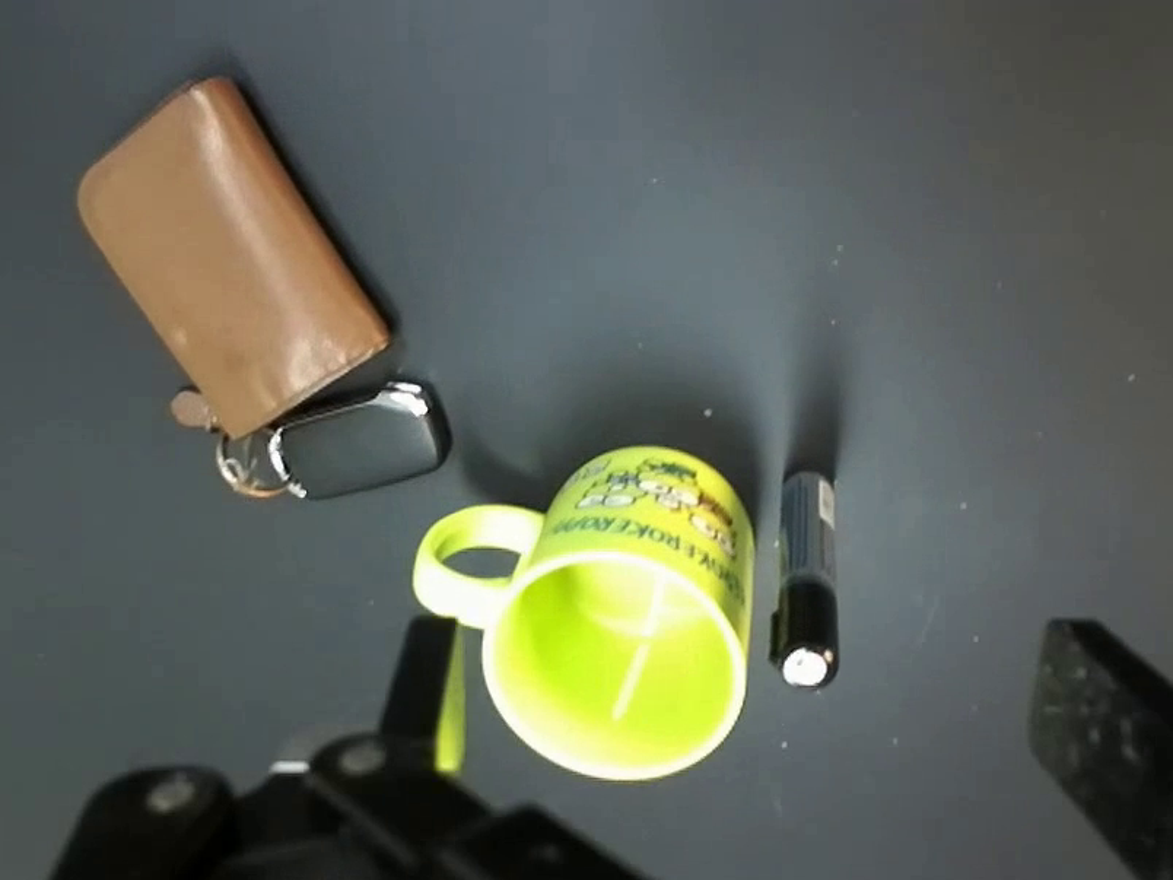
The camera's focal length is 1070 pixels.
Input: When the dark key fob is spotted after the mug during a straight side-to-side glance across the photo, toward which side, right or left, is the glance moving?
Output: left
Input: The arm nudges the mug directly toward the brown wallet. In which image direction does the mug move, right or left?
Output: left
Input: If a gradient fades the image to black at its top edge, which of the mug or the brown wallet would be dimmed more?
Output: the brown wallet
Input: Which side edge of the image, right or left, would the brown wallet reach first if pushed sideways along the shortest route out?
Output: left
